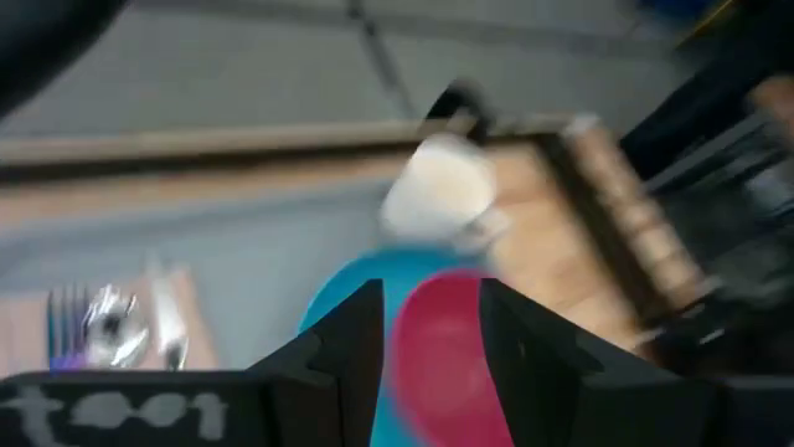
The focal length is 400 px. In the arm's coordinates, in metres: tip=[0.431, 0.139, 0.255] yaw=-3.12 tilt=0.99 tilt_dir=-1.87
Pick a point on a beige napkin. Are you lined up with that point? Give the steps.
Beige napkin: at (22, 308)
Where the gripper would land if it went straight down: (265, 417)
Error right in the image ≈ -0.187 m
Error up in the image ≈ 0.066 m
Image right, in the arm's axes = (cos(yaw), sin(yaw)) = (cos(-3.12), sin(-3.12)) = (-1.000, -0.022)
Image up, in the arm's axes = (-sin(yaw), cos(yaw)) = (0.022, -1.000)
Move = error right × image right + error up × image up = -0.187 × (-1.000, -0.022) + 0.066 × (0.022, -1.000) = (0.188, -0.062) m
Goal = tip + move = (0.431, 0.139) + (0.188, -0.062) = (0.619, 0.077) m
Length of the move = √(0.188² + (-0.062)²) = 0.198 m
Lined up (within 0.02 m)? 0.198 ≥ 0.02, so no
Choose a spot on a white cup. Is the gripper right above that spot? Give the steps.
White cup: at (437, 210)
Where the gripper would land if it went straight down: (265, 417)
Error right in the image ≈ 0.105 m
Error up in the image ≈ 0.164 m
Image right, in the arm's axes = (cos(yaw), sin(yaw)) = (cos(-3.12), sin(-3.12)) = (-1.000, -0.022)
Image up, in the arm's axes = (-sin(yaw), cos(yaw)) = (0.022, -1.000)
Move = error right × image right + error up × image up = 0.105 × (-1.000, -0.022) + 0.164 × (0.022, -1.000) = (-0.101, -0.166) m
Goal = tip + move = (0.431, 0.139) + (-0.101, -0.166) = (0.330, -0.027) m
Length of the move = √((-0.101)² + (-0.166)²) = 0.194 m
Lined up (within 0.02 m)? 0.194 ≥ 0.02, so no
